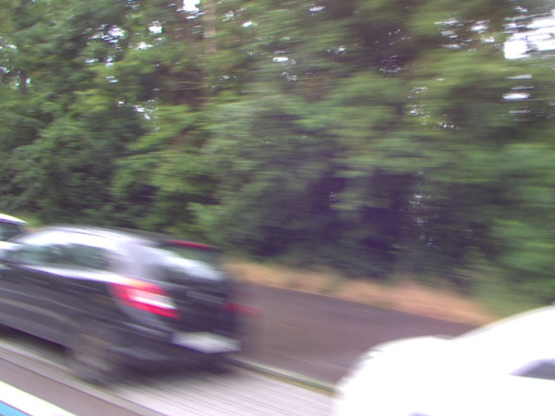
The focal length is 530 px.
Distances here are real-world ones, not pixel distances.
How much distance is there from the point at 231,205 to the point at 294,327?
637 centimetres

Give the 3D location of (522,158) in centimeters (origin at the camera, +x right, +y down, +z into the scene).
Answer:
(453, -92, 948)

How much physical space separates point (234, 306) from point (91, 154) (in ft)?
48.4

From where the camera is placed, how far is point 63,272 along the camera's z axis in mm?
5893

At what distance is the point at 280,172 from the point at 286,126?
0.98 meters

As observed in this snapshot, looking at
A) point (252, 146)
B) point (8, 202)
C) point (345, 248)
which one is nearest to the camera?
point (252, 146)

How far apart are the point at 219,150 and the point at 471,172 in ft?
17.8

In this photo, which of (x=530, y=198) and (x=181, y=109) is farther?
(x=181, y=109)

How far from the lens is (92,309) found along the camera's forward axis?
5.35 m

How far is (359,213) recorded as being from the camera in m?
12.6

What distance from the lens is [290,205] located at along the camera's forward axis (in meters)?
13.4

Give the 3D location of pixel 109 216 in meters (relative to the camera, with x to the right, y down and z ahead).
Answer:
(-5.64, 0.33, 19.58)

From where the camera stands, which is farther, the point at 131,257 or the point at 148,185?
the point at 148,185

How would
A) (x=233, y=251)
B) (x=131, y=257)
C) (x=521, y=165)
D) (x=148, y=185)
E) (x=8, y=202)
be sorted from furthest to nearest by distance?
(x=8, y=202), (x=148, y=185), (x=233, y=251), (x=521, y=165), (x=131, y=257)

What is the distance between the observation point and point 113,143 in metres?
19.7

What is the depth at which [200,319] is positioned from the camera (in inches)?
216

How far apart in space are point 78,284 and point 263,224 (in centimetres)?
973

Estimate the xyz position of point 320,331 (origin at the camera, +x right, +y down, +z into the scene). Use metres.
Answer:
(0.69, 1.91, 8.45)

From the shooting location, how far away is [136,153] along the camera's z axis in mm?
20618

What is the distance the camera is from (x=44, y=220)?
22.5 metres

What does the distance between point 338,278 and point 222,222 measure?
3906 millimetres

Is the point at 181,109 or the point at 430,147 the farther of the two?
the point at 181,109

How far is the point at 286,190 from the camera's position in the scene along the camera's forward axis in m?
17.0
